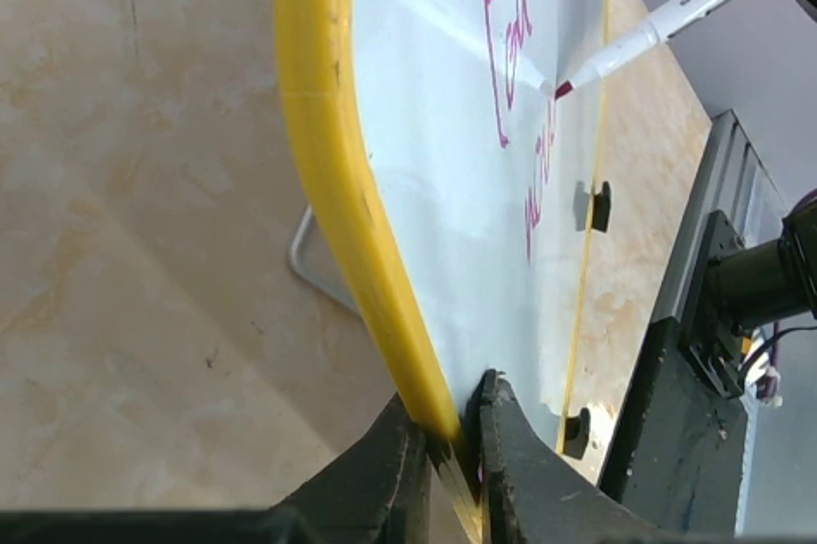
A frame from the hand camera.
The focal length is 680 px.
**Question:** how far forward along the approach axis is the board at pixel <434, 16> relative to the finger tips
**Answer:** 1.1 cm

